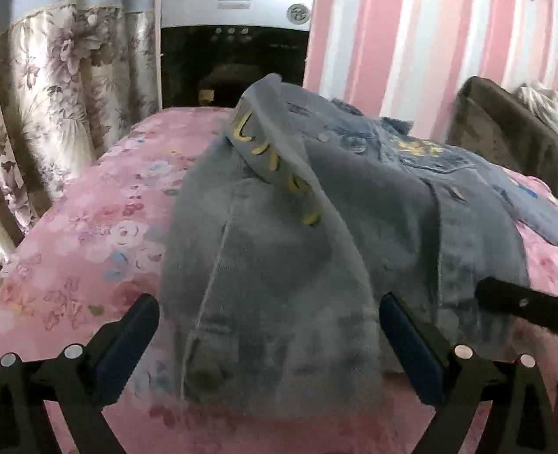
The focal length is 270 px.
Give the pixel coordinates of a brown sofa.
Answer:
(520, 145)

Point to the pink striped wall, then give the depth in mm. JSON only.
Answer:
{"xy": [398, 28], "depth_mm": 665}

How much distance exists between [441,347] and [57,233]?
28.4cm

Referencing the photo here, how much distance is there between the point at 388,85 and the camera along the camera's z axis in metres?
0.81

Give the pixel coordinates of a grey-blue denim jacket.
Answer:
(310, 220)

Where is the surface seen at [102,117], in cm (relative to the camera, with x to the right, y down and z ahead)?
(-40.4, -25.1, 48.6)

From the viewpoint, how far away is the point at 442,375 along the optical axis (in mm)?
60

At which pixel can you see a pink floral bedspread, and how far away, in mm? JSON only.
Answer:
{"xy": [83, 255], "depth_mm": 175}

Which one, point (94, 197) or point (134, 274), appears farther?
point (94, 197)

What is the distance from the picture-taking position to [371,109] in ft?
2.89

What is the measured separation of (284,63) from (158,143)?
372 millimetres

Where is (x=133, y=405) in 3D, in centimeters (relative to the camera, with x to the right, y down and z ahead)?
(-7.7, 9.7, 10.6)

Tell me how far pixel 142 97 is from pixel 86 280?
0.82 metres

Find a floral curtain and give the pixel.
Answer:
[5, 124]

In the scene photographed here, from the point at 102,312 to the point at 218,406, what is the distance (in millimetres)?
96

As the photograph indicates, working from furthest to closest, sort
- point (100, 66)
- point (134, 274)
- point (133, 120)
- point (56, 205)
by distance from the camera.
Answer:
point (133, 120) > point (100, 66) > point (56, 205) > point (134, 274)

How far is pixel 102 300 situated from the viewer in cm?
15.0

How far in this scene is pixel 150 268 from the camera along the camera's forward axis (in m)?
0.18

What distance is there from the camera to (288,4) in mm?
429

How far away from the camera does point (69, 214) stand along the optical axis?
207 millimetres

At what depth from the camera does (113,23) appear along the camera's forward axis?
15.74 inches

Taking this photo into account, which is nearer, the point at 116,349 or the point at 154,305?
the point at 116,349
